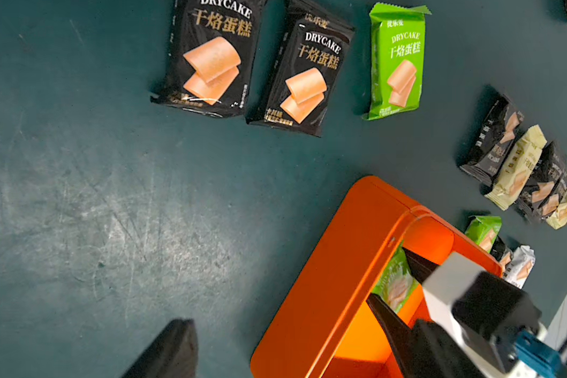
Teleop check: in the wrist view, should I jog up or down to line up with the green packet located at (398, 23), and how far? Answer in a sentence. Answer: Moving 4.5 centimetres up aligns it.
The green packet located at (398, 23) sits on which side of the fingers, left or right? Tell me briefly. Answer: Right, as far as I can tell.
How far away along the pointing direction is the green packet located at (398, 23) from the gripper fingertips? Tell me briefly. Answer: The green packet located at (398, 23): 18.6 centimetres.
